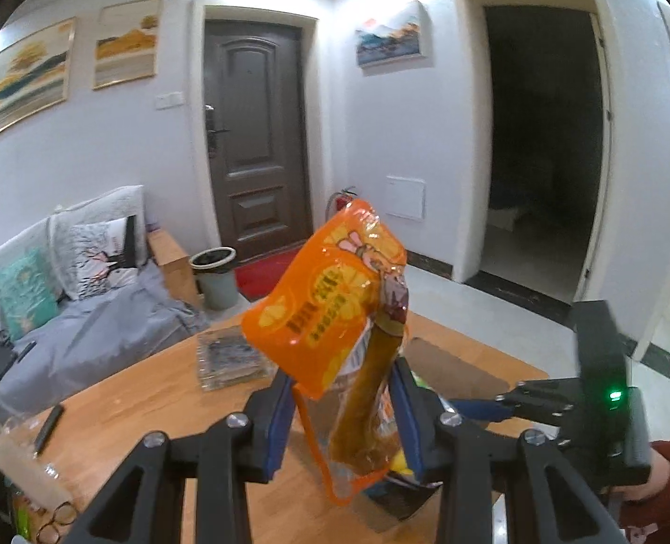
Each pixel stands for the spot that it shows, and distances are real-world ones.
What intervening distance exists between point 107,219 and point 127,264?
0.28 m

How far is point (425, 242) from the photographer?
1.99m

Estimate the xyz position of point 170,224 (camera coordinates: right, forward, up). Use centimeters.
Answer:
(-103.2, 158.7, 31.0)

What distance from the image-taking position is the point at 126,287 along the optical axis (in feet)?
3.78

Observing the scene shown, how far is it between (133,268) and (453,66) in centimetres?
214.4

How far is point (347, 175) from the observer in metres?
2.31

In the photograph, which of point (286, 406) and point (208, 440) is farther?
point (286, 406)

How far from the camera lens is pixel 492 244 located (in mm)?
2356

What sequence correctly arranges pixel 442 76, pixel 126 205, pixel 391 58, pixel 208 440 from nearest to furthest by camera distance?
pixel 208 440 < pixel 126 205 < pixel 442 76 < pixel 391 58

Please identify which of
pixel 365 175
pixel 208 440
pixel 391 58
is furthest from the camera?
pixel 365 175

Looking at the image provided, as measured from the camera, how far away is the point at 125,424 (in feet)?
1.30

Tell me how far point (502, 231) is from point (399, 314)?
2.65 metres

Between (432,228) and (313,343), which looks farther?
(432,228)

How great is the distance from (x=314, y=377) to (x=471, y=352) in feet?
1.93

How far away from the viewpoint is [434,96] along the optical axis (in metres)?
1.50

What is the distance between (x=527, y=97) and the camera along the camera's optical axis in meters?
1.33

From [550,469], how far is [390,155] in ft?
6.95

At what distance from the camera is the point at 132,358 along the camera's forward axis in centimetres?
84.7

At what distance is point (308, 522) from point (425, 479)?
0.35m

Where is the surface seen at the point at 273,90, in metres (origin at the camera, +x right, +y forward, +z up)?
(-0.501, 1.954, 1.463)

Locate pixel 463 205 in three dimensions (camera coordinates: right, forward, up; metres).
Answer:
(0.802, 1.658, 0.429)

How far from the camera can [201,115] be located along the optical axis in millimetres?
1493

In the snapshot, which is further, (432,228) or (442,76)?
(432,228)
